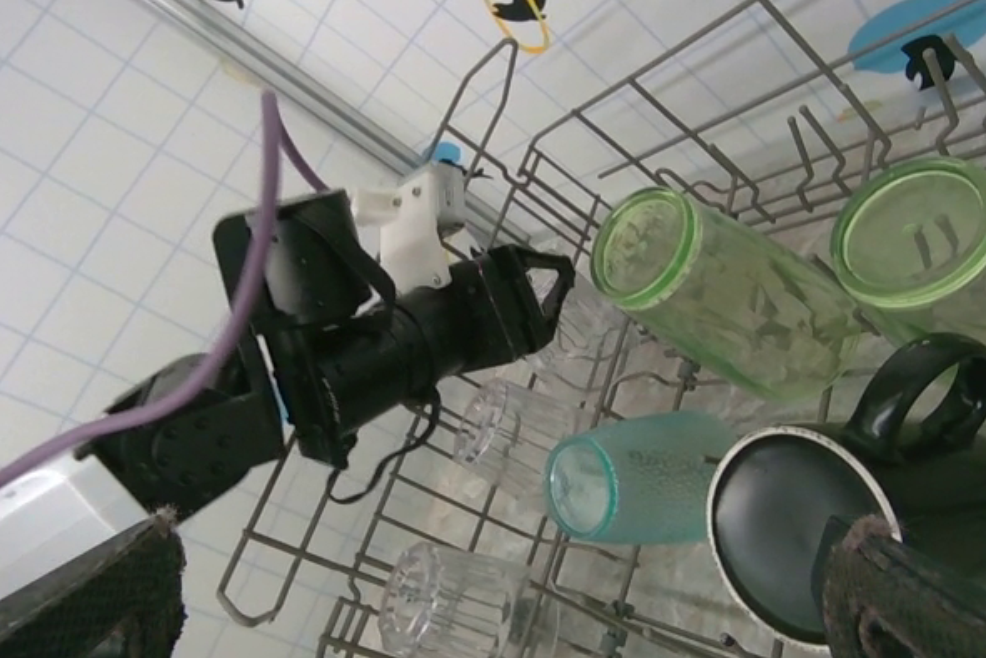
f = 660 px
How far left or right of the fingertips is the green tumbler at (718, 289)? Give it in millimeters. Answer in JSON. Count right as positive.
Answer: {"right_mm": 107}
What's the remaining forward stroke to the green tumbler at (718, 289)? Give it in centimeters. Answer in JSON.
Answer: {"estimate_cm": 21.4}
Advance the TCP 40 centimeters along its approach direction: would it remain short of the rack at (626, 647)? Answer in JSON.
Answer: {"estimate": false}
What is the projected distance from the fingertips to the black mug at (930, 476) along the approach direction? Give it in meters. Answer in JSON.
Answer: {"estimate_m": 0.108}
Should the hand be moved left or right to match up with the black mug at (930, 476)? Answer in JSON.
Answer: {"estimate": "right"}
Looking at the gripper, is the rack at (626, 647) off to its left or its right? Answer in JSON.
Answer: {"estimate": "right"}
